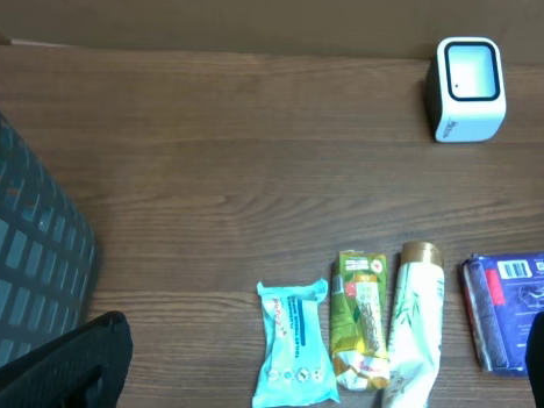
Should the end effector go left or right so it's aligned with the green packet at x=360, y=270?
right
What is the separation between the fingertips and the teal packet at x=295, y=384? Round it.
approx. 31 centimetres
If the gripper were to line up with the purple pack, would it shift left or right?
right
Estimate how much forward motion is left before the fingertips draw level with the purple pack. Round it.
approx. 24 centimetres
